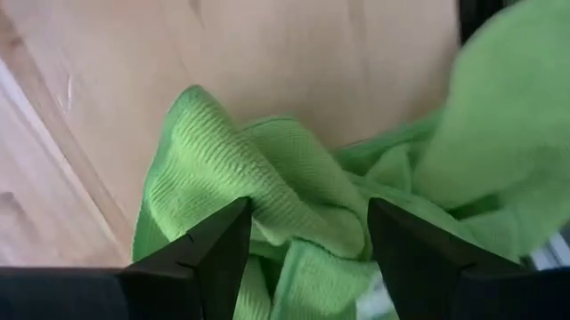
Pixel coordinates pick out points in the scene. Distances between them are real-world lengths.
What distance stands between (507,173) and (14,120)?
0.867ft

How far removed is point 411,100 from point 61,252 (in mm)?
245

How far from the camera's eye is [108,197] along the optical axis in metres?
0.180

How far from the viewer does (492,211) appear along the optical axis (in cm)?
15.0

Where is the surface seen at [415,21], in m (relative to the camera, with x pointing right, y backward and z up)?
(0.064, -0.144, 0.071)

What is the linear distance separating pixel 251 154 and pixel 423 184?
9.4 centimetres

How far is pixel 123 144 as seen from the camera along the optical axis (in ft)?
0.547

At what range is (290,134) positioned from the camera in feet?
0.428

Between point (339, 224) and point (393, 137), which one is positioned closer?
point (339, 224)

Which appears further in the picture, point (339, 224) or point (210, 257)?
point (339, 224)

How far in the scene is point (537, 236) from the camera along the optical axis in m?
0.149

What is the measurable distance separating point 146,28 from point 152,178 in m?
0.077

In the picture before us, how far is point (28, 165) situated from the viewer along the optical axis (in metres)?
0.171

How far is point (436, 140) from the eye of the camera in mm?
144

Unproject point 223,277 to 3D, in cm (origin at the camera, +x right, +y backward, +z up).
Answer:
(-1.6, -7.1, -2.9)

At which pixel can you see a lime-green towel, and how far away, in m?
[268,204], 0.108 m

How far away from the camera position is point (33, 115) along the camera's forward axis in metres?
0.160

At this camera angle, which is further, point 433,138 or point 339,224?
point 433,138
